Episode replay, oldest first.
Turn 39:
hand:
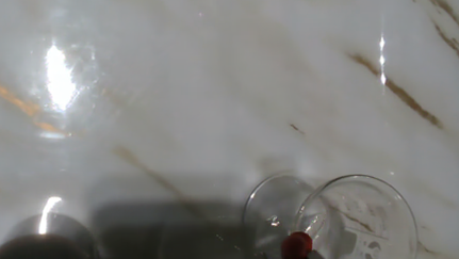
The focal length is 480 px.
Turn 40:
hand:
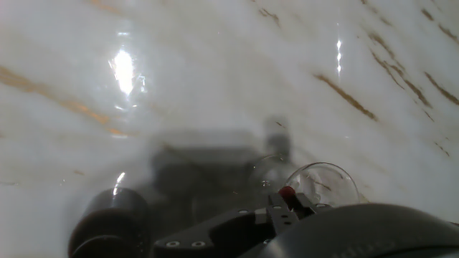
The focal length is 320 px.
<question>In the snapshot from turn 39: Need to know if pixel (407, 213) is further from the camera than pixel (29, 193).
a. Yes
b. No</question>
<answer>a</answer>
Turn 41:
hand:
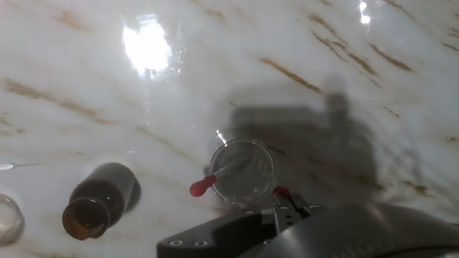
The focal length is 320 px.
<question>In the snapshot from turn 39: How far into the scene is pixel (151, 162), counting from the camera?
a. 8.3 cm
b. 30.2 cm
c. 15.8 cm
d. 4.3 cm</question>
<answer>b</answer>
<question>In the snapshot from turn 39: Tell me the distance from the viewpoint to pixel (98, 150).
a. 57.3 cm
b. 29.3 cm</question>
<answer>b</answer>
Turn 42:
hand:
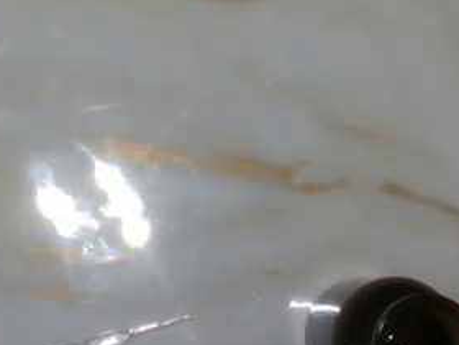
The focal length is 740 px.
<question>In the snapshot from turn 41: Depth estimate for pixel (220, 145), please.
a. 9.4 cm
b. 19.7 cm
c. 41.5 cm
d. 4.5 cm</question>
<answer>c</answer>
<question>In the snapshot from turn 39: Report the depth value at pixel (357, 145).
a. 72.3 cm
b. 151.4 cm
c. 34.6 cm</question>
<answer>c</answer>
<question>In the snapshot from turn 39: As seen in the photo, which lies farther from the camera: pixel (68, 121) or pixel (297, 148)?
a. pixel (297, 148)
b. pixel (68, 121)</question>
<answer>a</answer>
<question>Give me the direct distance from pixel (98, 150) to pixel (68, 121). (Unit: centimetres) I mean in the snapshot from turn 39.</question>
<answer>2.5 cm</answer>
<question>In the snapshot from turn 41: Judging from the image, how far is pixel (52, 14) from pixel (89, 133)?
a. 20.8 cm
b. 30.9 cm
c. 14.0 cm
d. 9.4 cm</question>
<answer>c</answer>
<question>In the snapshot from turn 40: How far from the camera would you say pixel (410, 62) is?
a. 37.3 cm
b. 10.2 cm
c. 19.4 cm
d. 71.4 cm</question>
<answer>a</answer>
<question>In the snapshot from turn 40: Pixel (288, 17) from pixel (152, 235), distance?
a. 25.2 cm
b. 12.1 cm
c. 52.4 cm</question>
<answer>a</answer>
